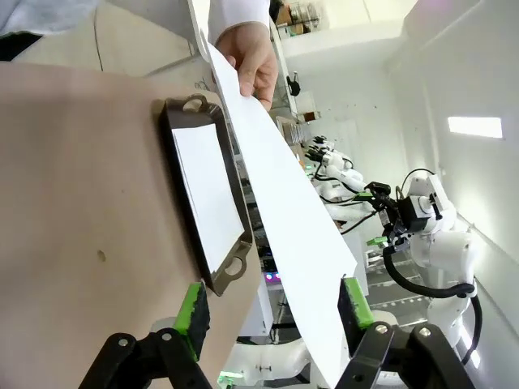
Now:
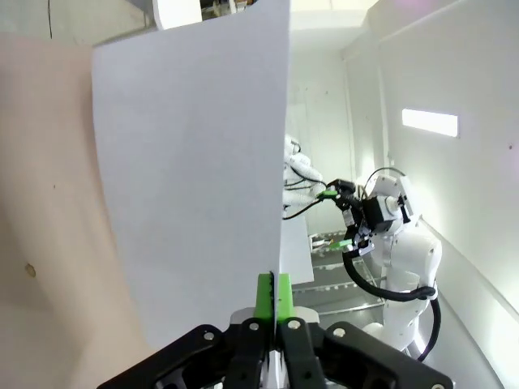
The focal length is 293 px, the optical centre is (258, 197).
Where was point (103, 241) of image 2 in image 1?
[163, 239]
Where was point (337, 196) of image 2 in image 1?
[373, 198]
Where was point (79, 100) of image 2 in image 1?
[140, 124]
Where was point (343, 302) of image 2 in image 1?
[402, 317]
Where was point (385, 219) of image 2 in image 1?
[418, 216]
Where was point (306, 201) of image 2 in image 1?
[359, 215]
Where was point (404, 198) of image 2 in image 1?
[434, 195]
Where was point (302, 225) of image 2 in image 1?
[356, 240]
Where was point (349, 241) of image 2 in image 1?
[385, 238]
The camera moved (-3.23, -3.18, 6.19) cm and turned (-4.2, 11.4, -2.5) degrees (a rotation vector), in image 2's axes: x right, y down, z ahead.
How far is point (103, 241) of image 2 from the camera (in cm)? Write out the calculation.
In image 1: (163, 239)
Lens distortion: too large to triangulate
Estimated depth: about 35.7 cm
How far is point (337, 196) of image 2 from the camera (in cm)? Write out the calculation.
In image 1: (373, 198)
Lens distortion: too large to triangulate
Estimated depth: about 53.7 cm
